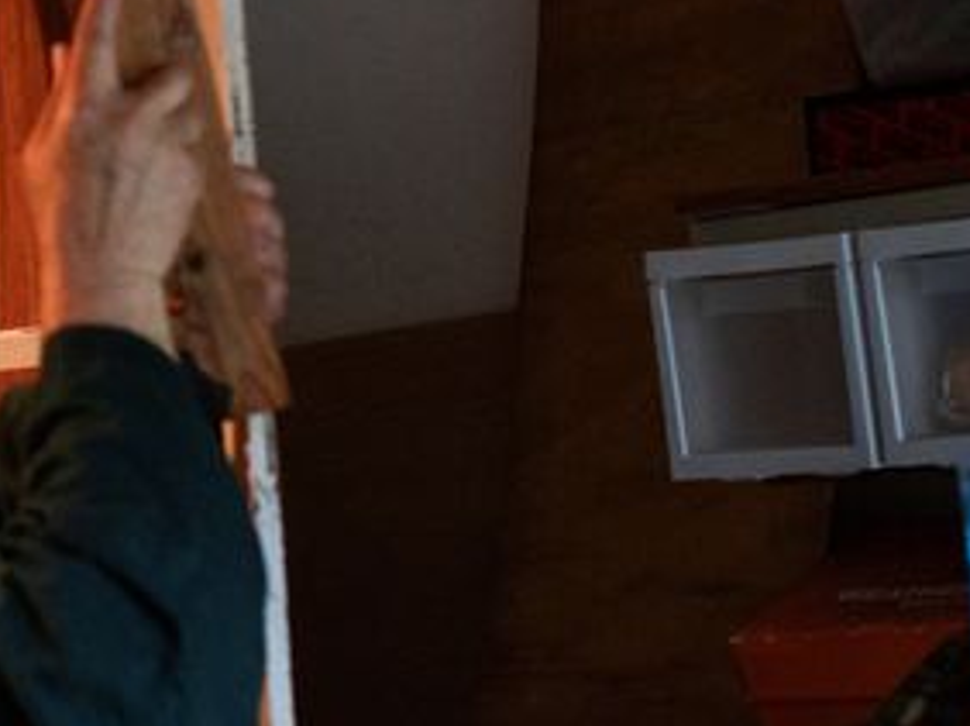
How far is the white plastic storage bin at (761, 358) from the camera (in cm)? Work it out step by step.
Edge pixels: (747, 242), (774, 479)
Real span: about 22.3 cm
Span in the image = sqrt((774 - 747)^2 + (479 - 242)^2) = 239 px
Focal length: about 3440 px
Distance = focal length * real span / span in the image = 3440 * 22.3 / 239 = 321.0 cm
